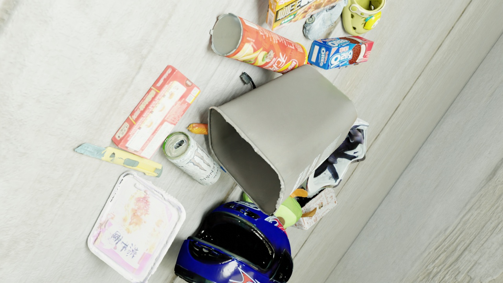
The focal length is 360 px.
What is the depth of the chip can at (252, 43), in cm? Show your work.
Edge pixels: (214, 24), (306, 64)
Physical span parallel to the image plane ≈ 18.3 cm
Span in the image = √((306 - 214)² + (64 - 24)²) = 100 px
Distance from the camera = focal length · physical span / span in the image = 360 · 18.3 / 100 = 65.9 cm
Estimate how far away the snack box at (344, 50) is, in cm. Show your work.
Edge pixels: (308, 55), (371, 49)
Physical span parallel to the image plane ≈ 15.7 cm
Span in the image = √((371 - 308)² + (55 - 49)²) = 63 px
Distance from the camera = focal length · physical span / span in the image = 360 · 15.7 / 63 = 89.7 cm
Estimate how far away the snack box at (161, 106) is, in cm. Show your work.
Edge pixels: (185, 76), (127, 151)
Physical span parallel to the image plane ≈ 15.6 cm
Span in the image = √((185 - 127)² + (151 - 76)²) = 95 px
Distance from the camera = focal length · physical span / span in the image = 360 · 15.6 / 95 = 59.1 cm
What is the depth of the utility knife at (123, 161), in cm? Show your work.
Edge pixels: (79, 145), (162, 171)
Physical span parallel to the image plane ≈ 14.7 cm
Span in the image = √((162 - 79)² + (171 - 145)²) = 87 px
Distance from the camera = focal length · physical span / span in the image = 360 · 14.7 / 87 = 60.8 cm
